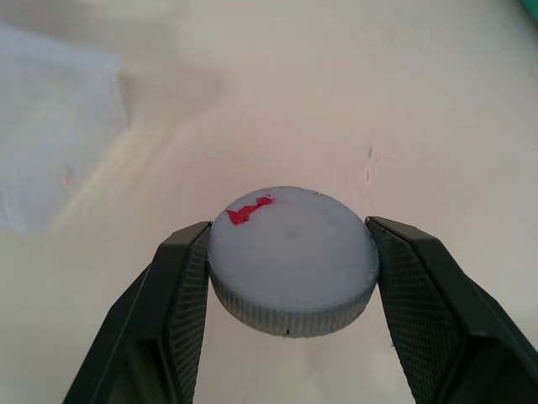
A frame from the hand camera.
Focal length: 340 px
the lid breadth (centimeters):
4
